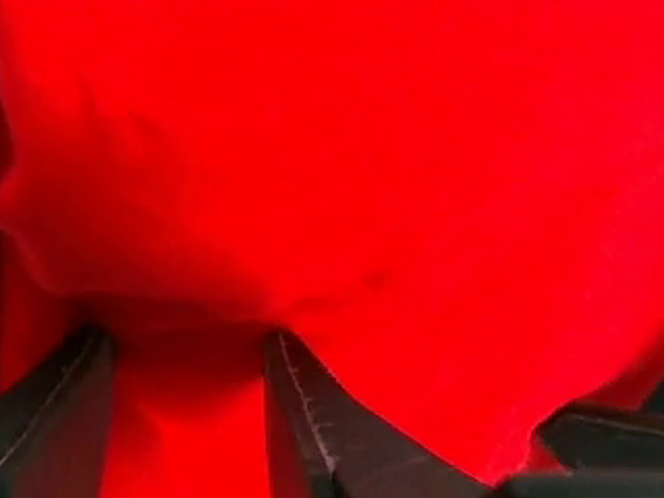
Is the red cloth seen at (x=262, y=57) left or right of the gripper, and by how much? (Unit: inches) right 0.5in
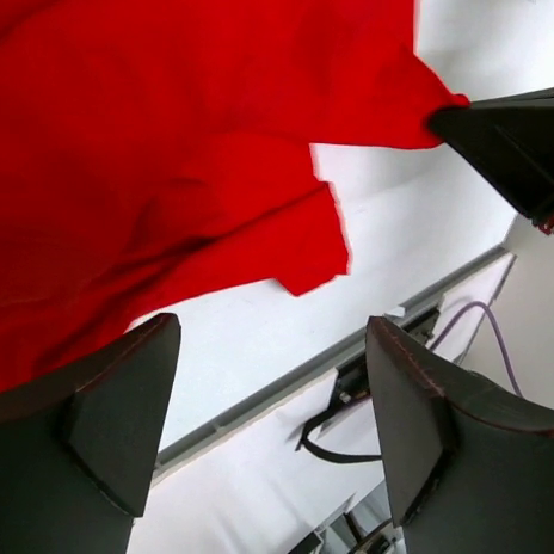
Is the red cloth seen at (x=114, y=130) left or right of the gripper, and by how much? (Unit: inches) left 2.0in
